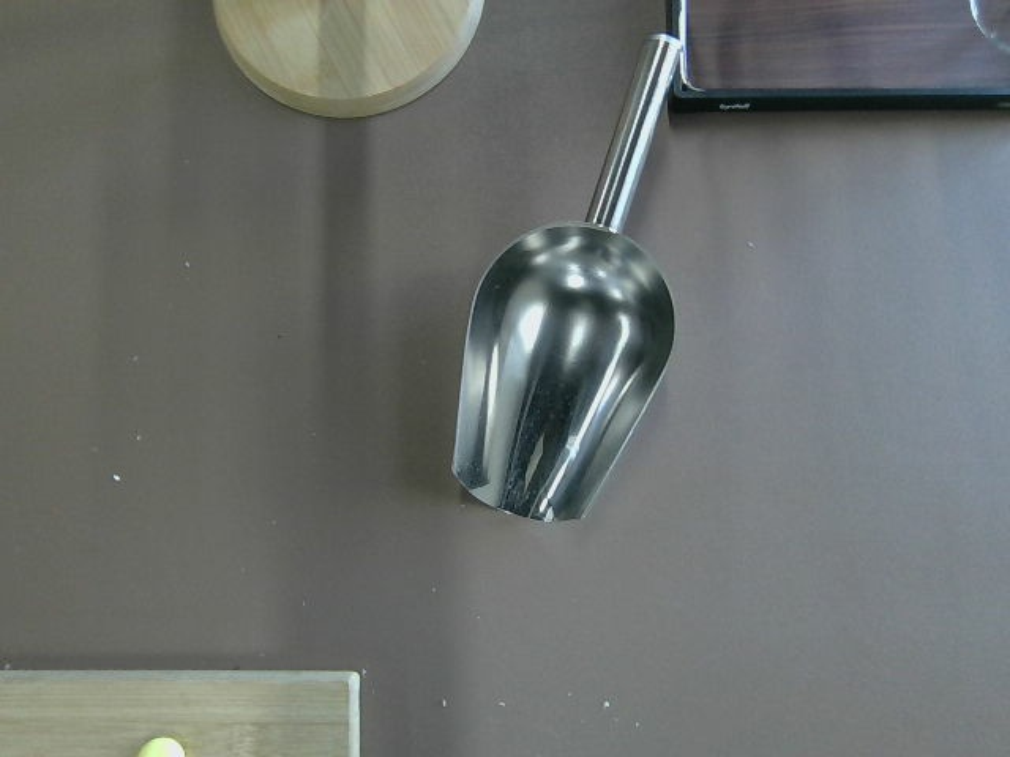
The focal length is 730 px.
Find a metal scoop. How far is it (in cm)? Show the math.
Position in the image: (570, 335)
Edge pixels: (513, 244), (671, 307)
Apparent size = √((671 - 513)² + (307 - 244)²) = 170 px
Actual size ≈ 8.1 cm
Distance = focal length · actual size / apparent size = 730 · 8.1 / 170 = 34.8 cm
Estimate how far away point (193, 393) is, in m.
0.387
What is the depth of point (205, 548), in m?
0.378
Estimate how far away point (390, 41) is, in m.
0.395
